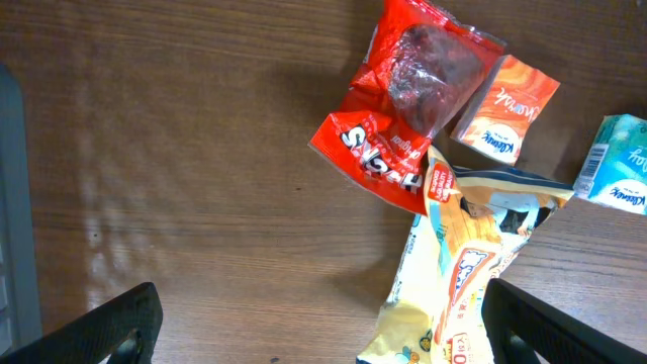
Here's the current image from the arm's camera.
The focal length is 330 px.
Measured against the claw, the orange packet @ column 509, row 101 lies right.
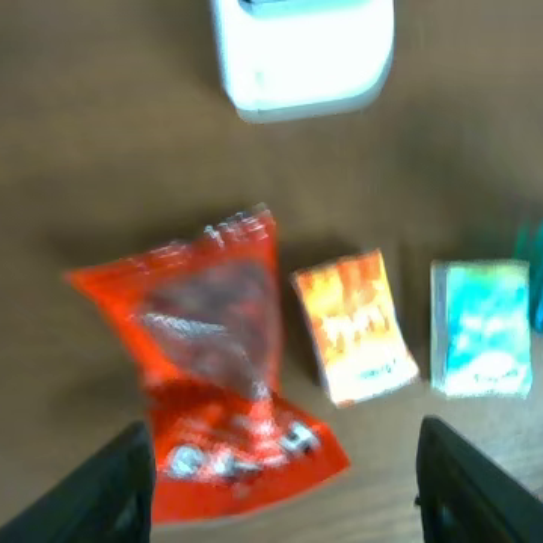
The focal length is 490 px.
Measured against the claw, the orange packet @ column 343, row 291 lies right.
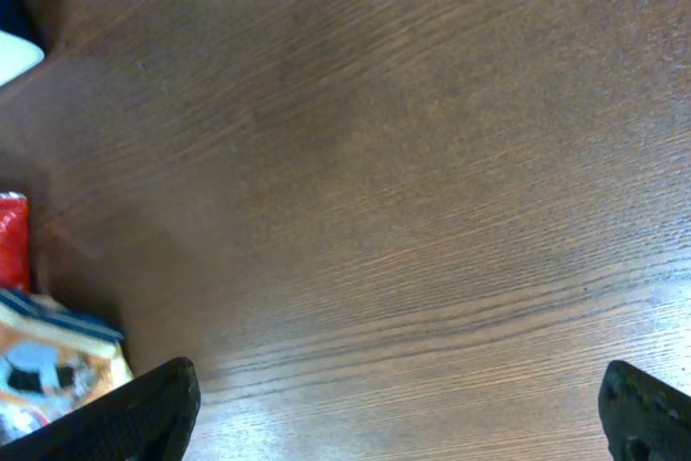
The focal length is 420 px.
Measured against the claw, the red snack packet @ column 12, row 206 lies left.
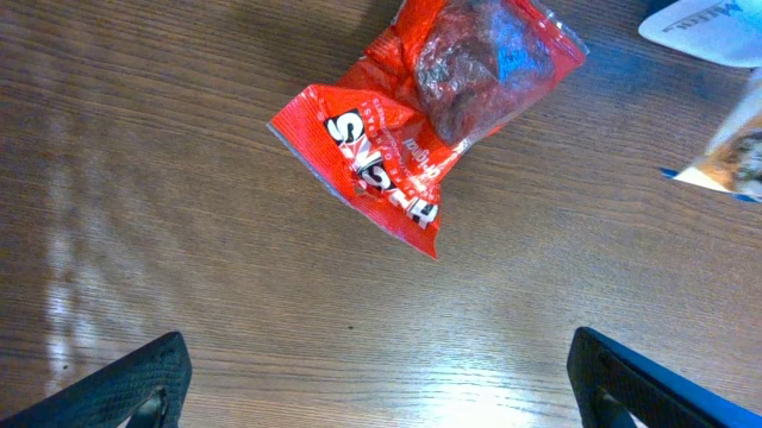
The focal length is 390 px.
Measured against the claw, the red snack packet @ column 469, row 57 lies right.
